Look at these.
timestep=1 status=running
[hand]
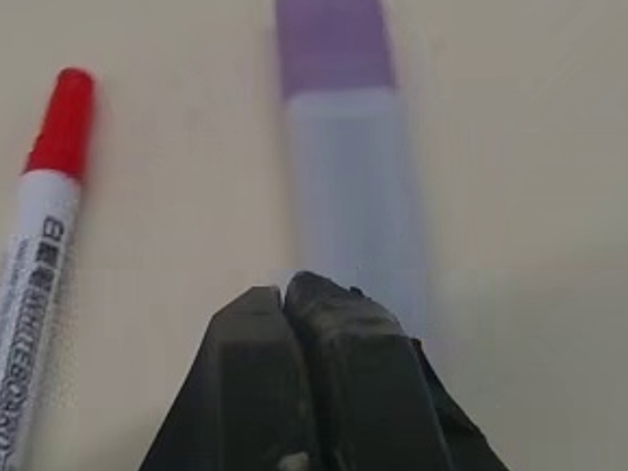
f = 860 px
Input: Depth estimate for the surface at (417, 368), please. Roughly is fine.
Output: Depth: 7 cm.
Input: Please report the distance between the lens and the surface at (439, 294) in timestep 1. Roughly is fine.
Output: Approximately 20 cm.
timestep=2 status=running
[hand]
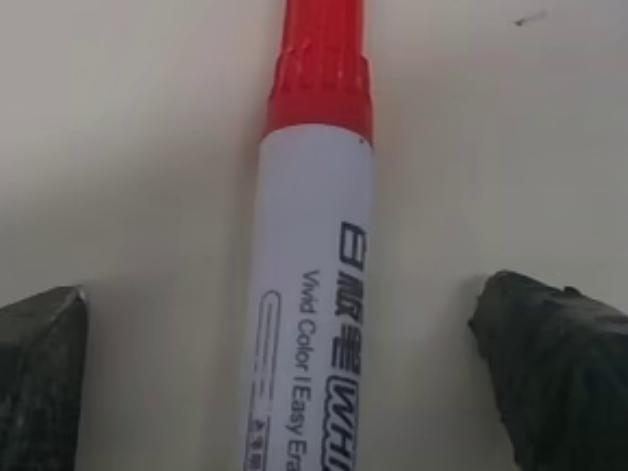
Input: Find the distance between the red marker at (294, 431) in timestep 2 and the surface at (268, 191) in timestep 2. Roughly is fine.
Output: Just about 3 cm.
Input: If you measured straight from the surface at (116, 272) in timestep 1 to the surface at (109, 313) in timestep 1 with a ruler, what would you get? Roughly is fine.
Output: That's roughly 1 cm.
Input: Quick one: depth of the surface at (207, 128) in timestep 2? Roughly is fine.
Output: Roughly 12 cm.
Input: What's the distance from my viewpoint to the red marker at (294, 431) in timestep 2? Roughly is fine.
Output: It's about 9 cm away.
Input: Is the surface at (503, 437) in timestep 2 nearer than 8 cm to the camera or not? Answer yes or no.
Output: No
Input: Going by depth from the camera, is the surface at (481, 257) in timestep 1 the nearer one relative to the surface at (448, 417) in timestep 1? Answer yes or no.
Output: No
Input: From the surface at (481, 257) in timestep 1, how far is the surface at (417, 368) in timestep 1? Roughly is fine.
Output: Estimated: 13 cm.
